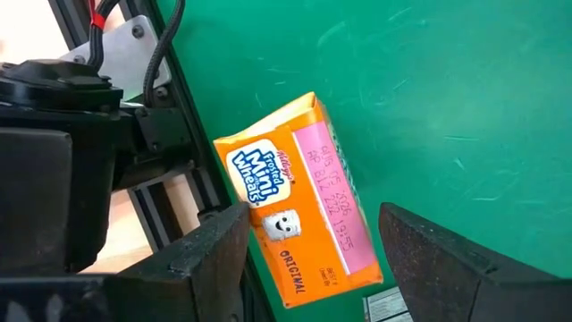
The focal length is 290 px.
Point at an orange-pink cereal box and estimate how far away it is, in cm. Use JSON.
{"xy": [299, 210], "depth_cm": 10.3}
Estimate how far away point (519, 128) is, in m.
0.202
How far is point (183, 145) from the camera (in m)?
0.208
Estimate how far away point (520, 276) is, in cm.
5.5
